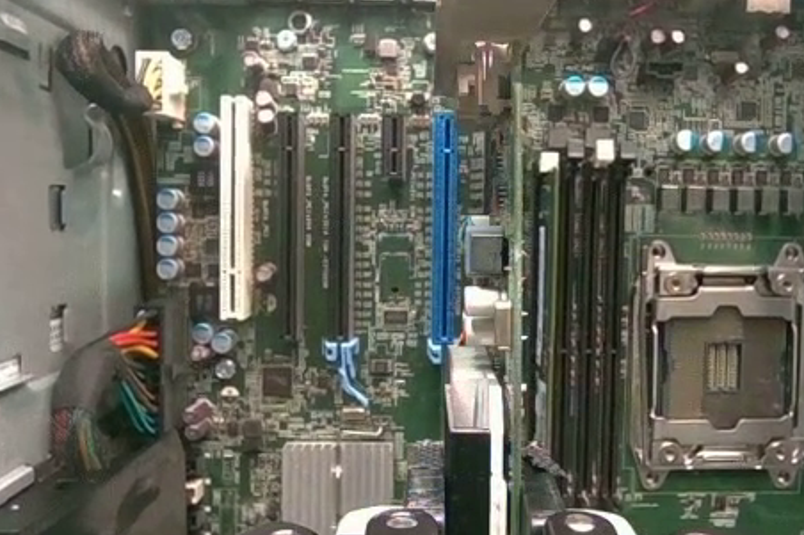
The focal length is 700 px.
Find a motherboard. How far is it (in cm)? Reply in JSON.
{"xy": [717, 153], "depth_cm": 28.4}
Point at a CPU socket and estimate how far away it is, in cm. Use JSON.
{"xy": [721, 343], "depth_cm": 28.6}
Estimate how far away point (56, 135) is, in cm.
21.9
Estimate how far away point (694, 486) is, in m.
0.29
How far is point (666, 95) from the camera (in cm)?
28.3
